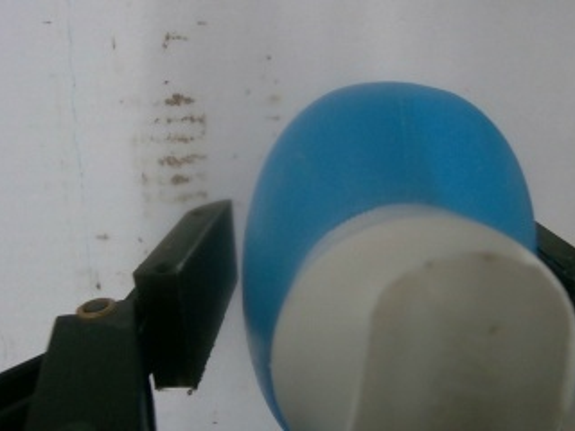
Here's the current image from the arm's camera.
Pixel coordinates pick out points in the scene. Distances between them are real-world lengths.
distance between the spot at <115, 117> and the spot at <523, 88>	0.23 metres
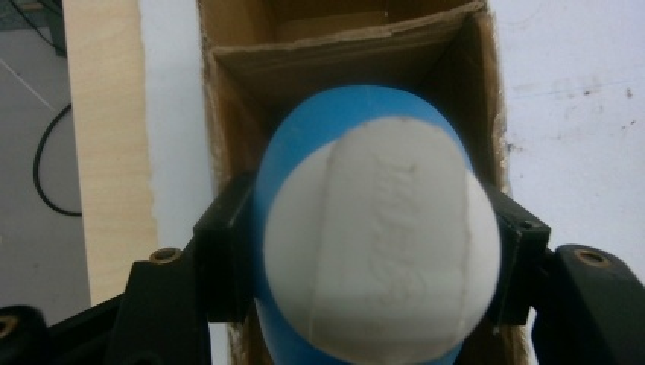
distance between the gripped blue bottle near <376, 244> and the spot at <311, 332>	0.02 metres
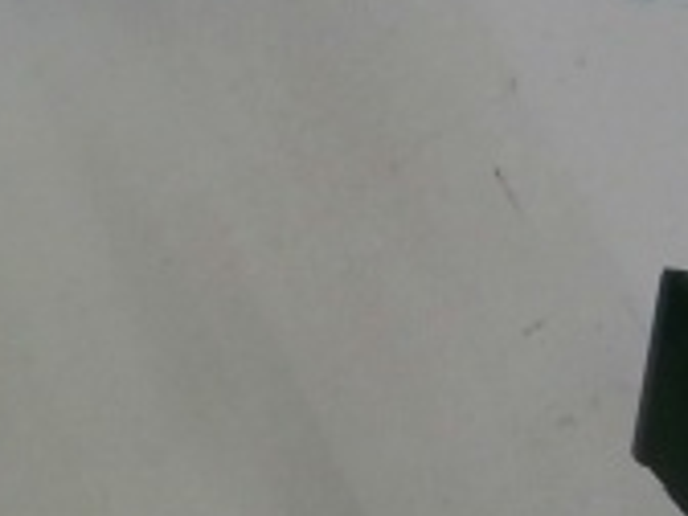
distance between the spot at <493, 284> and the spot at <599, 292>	0.03 metres
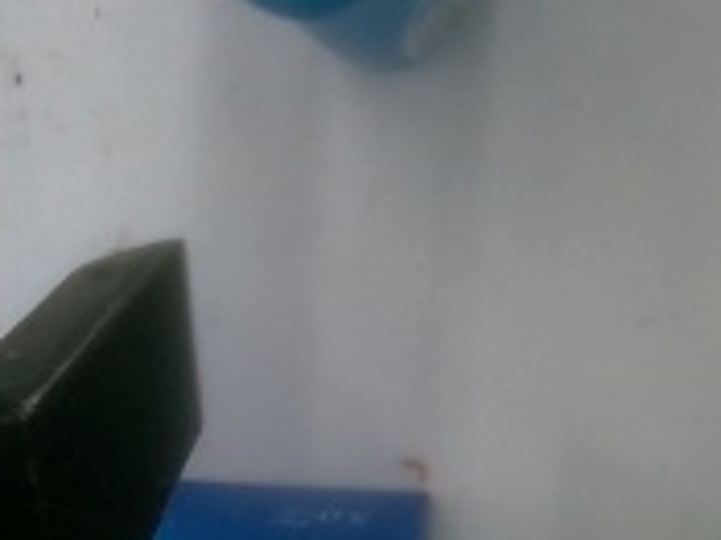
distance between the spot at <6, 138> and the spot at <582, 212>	0.21 metres
